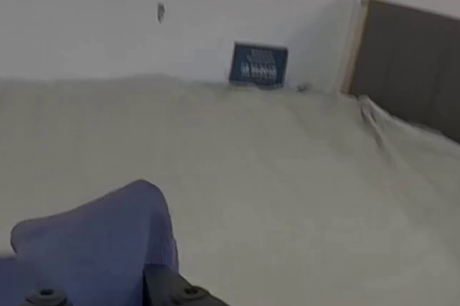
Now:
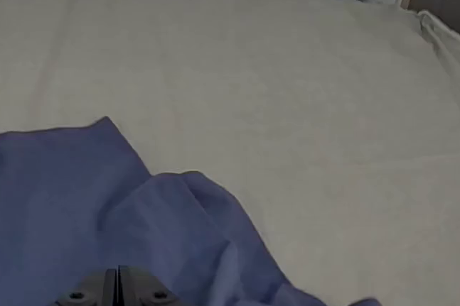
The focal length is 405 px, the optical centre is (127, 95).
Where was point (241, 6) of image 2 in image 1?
[173, 112]
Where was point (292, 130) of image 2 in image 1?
[220, 273]
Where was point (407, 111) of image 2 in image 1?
[347, 227]
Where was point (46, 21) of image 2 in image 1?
out of view
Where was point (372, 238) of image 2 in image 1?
out of view
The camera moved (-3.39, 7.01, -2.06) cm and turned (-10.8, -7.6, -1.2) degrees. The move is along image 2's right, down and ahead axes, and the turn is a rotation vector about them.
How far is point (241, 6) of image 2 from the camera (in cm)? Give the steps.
Same point in image 1: (173, 112)
Lens distortion: too large to triangulate
Estimated depth ≈ 77.3 cm
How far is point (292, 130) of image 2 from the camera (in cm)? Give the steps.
Same point in image 1: (220, 273)
Lens distortion: too large to triangulate
Estimated depth ≈ 40.1 cm
